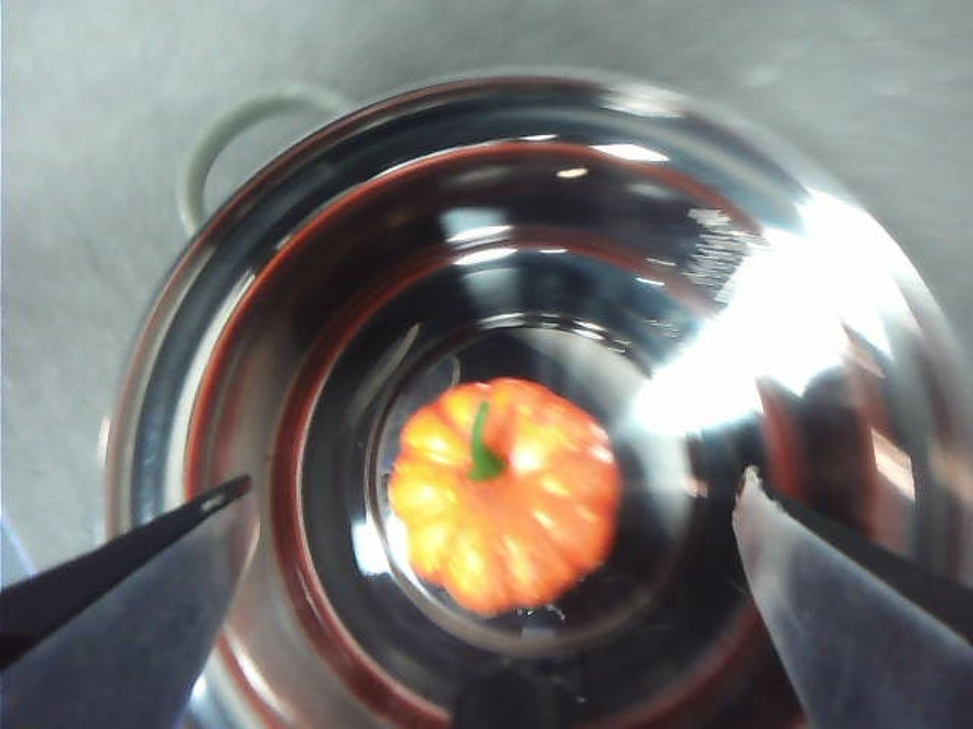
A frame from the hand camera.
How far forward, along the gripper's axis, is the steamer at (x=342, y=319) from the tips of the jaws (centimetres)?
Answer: 12.6 cm
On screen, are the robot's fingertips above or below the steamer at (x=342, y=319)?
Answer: below
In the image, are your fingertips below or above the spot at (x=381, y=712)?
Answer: above
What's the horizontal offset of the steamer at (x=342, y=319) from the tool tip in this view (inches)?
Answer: left by 2.2 in
